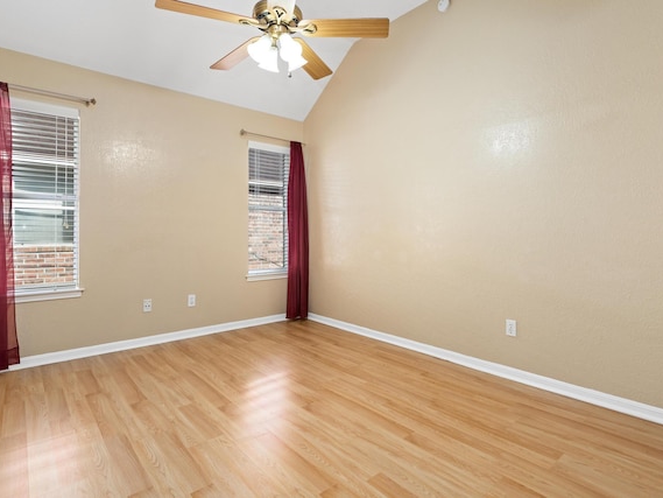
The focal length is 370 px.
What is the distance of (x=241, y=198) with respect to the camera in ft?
14.5

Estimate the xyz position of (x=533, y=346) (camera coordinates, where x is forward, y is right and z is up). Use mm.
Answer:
(2772, 1549, -751)

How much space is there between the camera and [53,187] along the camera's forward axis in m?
3.30

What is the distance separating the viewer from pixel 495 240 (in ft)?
9.77

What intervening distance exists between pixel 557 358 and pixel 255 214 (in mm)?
3484

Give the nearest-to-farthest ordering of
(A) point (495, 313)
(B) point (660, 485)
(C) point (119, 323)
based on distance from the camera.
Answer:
1. (B) point (660, 485)
2. (A) point (495, 313)
3. (C) point (119, 323)

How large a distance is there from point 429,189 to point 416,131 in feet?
1.95

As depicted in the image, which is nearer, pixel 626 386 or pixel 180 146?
pixel 626 386

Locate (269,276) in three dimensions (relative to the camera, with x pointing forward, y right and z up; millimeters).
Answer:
(4676, -777, -356)

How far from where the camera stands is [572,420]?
7.35ft

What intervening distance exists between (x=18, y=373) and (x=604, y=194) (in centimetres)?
459

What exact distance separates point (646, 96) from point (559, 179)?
2.17 feet

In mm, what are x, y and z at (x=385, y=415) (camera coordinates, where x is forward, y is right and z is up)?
(2319, 343, -1058)

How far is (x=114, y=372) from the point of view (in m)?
3.03

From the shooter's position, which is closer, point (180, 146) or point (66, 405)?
point (66, 405)

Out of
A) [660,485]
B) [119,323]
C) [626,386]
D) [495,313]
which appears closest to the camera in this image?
[660,485]

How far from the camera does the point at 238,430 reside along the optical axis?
215 cm

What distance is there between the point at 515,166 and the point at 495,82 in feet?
2.36

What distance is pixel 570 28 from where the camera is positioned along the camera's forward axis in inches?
99.8

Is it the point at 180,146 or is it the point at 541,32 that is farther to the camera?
the point at 180,146

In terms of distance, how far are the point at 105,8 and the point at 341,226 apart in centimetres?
292

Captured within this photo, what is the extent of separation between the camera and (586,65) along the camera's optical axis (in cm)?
247

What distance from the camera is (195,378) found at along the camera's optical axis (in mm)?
2914
